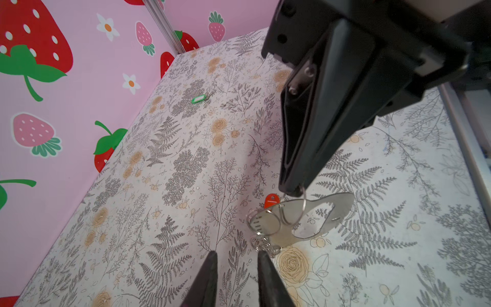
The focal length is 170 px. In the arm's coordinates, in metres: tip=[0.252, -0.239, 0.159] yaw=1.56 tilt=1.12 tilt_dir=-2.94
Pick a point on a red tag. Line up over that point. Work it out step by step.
Red tag: pixel (273, 197)
Spot straight below the gripper: (286, 275)
Offset right in the picture ≈ -0.004 m
Offset up in the picture ≈ 0.095 m
Picture right, in the arm's axes = (cos(yaw), sin(yaw)) = (cos(1.56), sin(1.56)) = (0.011, 1.000)
Picture up, in the arm's axes = (-sin(yaw), cos(yaw)) = (-1.000, 0.011)
Move = offset right · picture right + offset up · picture up = -0.004 · (0.011, 1.000) + 0.095 · (-1.000, 0.011) = (-0.095, -0.003) m
New position = tip + move = (0.252, -0.239) + (-0.095, -0.003) = (0.157, -0.242) m
Distance to move = √((-0.095)² + (-0.003)²) = 0.095 m
Lined up before moving (within 0.02 m)? 0.095 ≥ 0.02, so no
